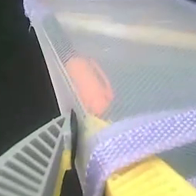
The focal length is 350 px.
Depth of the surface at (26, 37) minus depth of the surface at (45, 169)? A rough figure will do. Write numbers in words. seventeen centimetres
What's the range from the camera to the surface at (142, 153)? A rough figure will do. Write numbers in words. ten centimetres
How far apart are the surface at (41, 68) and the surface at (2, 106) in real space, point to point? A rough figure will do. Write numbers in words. four centimetres
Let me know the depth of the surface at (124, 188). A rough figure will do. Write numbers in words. ten centimetres
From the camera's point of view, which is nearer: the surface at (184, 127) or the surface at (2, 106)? the surface at (184, 127)
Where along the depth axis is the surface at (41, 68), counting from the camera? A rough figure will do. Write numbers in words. twenty-nine centimetres
